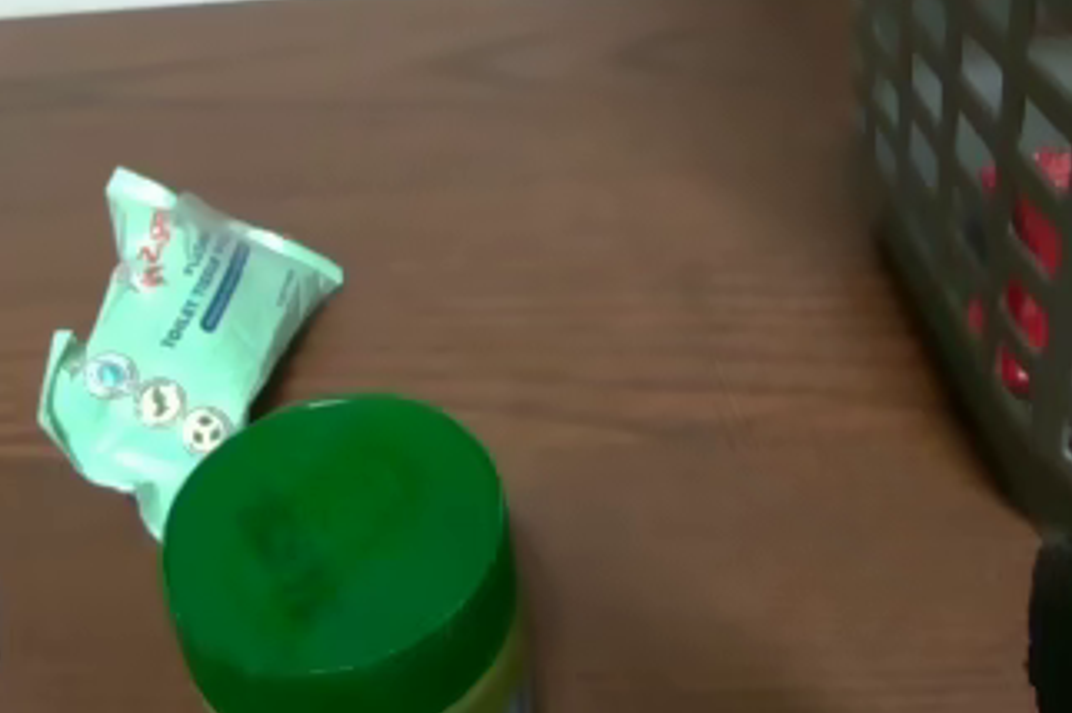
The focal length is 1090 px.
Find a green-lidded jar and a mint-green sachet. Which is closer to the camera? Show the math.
Green-lidded jar: pixel (341, 551), depth ≈ 20.1 cm
Mint-green sachet: pixel (181, 338), depth ≈ 31.5 cm
Depths: 20.1 < 31.5
Answer: green-lidded jar
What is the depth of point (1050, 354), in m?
0.242
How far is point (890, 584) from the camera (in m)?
0.279
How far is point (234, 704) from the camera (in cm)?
18.8
